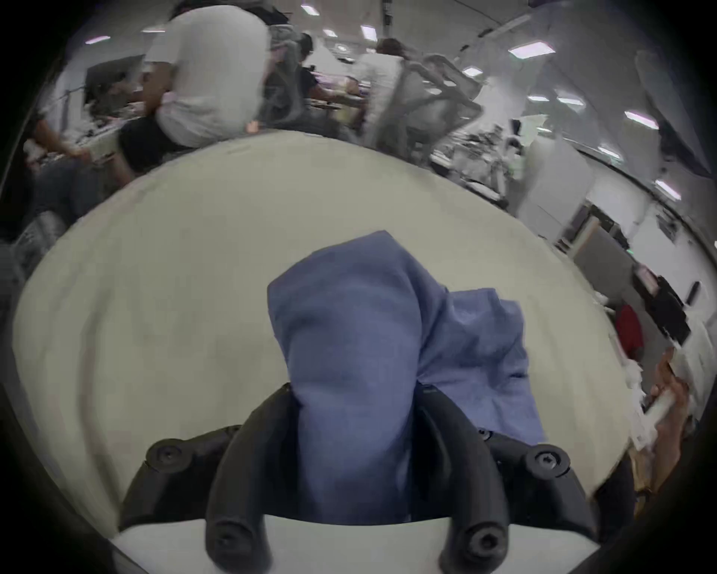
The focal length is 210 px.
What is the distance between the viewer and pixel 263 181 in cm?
32.9

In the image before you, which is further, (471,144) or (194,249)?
(471,144)

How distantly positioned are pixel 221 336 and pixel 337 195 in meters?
0.305

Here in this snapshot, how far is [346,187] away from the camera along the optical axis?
0.396 m

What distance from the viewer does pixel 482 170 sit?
2.809 m

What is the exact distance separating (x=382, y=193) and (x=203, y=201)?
13.53 inches

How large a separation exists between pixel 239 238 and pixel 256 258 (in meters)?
0.042

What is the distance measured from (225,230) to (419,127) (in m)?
1.037

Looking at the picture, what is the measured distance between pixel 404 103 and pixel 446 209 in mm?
662

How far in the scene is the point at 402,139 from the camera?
883 millimetres

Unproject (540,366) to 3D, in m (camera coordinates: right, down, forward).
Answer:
(0.248, 0.108, 0.210)

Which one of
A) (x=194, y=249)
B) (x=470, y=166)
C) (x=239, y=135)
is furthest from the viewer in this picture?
(x=470, y=166)

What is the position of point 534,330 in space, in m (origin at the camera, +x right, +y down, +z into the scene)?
(0.279, 0.068, 0.260)

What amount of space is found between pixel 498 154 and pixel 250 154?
3117 mm

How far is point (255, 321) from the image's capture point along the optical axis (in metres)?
0.151

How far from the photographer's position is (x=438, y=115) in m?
0.730

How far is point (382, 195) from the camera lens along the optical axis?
418 millimetres

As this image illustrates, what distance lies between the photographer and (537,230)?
8.337 feet

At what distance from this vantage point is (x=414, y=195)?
489 millimetres

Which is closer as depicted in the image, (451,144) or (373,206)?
(373,206)

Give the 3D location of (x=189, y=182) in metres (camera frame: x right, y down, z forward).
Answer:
(-0.307, -0.190, 0.274)

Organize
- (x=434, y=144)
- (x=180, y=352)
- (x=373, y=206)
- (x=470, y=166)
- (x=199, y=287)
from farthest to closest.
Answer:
(x=470, y=166), (x=434, y=144), (x=373, y=206), (x=199, y=287), (x=180, y=352)

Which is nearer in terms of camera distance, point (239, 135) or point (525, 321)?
point (525, 321)
